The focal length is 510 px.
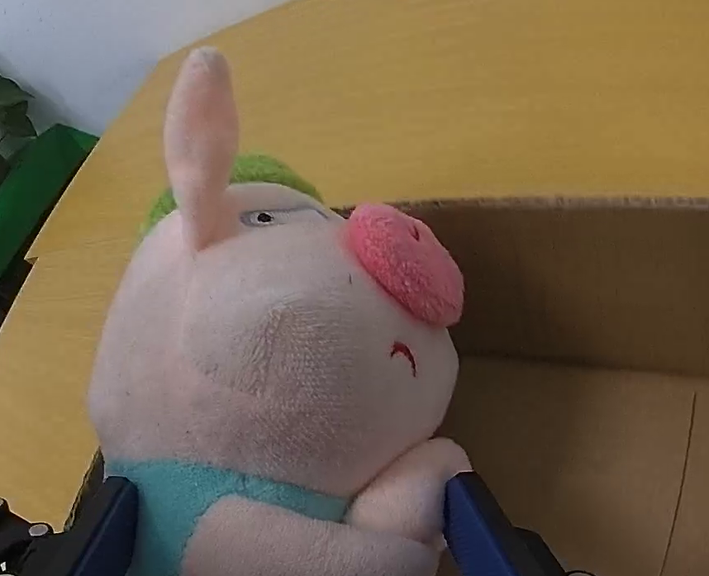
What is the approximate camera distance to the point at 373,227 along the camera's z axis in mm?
104

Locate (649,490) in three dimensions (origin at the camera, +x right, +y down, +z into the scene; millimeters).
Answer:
(89, 56, 123)

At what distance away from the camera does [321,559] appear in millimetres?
80

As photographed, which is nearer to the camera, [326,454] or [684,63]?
[326,454]

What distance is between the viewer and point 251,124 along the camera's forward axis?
376 millimetres

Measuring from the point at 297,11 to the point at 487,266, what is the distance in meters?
0.48

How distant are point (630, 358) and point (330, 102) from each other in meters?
0.27

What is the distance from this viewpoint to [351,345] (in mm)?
93

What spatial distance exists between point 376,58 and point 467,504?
33.3 cm

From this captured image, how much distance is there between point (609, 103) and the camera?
22.3 centimetres

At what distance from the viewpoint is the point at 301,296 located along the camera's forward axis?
92mm

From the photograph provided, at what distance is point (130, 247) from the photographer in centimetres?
35.9

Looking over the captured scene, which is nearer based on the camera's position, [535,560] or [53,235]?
[535,560]

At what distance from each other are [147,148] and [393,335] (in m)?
0.45

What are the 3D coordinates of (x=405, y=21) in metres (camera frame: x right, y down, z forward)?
(0.045, -0.212, 0.366)

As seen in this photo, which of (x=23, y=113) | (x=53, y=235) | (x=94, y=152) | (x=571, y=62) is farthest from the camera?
(x=23, y=113)

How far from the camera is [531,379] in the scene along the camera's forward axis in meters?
0.16
